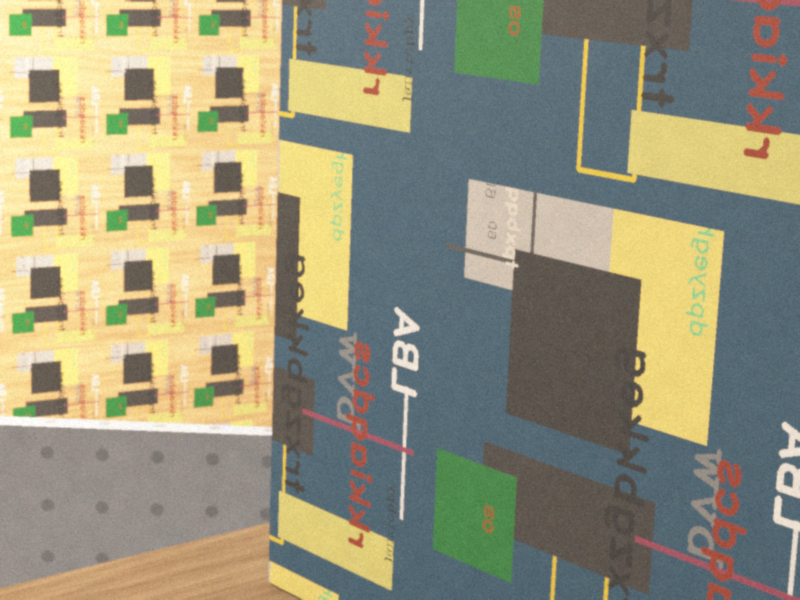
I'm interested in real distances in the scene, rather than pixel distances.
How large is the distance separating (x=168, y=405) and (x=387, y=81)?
2634 mm

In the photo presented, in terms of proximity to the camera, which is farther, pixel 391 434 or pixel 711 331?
pixel 391 434

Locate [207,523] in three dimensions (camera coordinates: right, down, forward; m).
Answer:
(-0.146, 0.170, 1.336)

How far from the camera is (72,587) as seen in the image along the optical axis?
48.7 centimetres

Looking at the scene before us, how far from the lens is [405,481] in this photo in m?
0.44

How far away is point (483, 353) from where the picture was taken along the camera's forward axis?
41.7 centimetres

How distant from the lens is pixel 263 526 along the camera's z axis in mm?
540

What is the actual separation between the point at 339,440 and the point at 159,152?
2.50 metres

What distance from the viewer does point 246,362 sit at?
3081 mm

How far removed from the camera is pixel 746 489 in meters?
0.36

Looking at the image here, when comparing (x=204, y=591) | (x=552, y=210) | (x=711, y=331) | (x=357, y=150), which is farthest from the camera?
(x=204, y=591)

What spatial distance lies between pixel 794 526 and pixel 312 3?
18.5 cm

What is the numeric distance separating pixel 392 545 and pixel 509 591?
1.68 inches

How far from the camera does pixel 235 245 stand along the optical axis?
9.917 ft

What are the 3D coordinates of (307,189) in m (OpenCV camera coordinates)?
(-0.024, -0.029, 0.460)

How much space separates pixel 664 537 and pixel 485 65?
114 millimetres

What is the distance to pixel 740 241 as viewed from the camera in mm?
355

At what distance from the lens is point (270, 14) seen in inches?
116.66

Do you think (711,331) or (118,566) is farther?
(118,566)

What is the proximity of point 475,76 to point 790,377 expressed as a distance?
10.7 cm

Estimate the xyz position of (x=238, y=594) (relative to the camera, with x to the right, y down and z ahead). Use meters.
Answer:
(-0.045, 0.081, 0.487)

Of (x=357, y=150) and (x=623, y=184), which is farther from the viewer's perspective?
(x=357, y=150)

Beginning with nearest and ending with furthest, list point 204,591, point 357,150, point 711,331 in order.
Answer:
point 711,331
point 357,150
point 204,591
